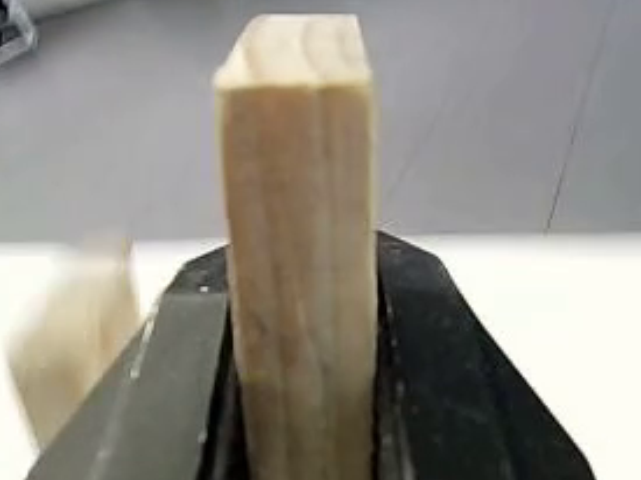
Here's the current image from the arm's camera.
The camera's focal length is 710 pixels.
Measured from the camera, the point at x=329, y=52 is 6.4cm away.
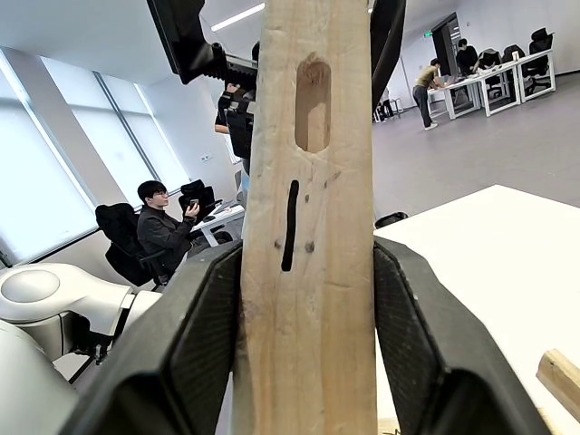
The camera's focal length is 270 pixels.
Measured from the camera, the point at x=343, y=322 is 7.9cm away.
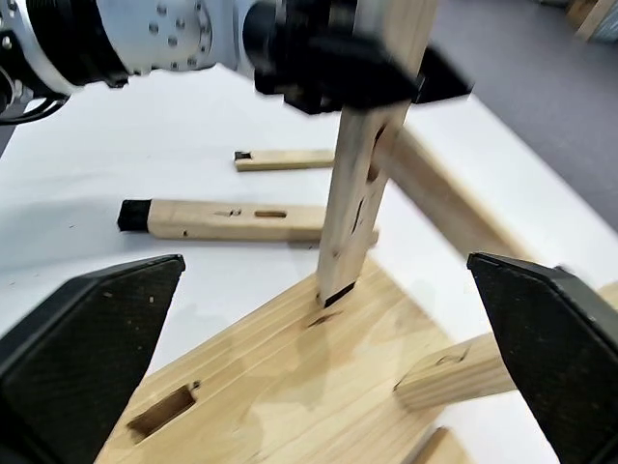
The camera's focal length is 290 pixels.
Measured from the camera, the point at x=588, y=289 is 6.4cm away.
